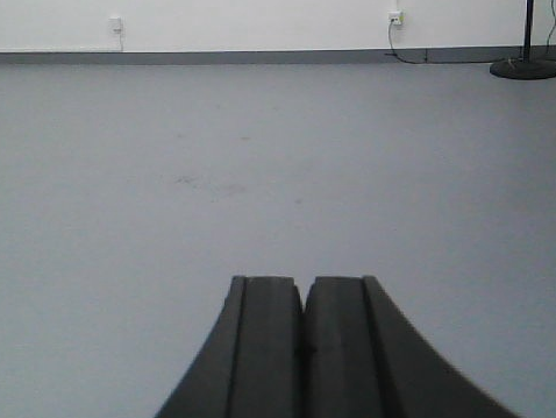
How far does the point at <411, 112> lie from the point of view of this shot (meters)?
2.80
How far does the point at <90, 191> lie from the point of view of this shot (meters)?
2.34
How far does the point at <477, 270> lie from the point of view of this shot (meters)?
1.62
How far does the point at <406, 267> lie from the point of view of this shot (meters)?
1.67
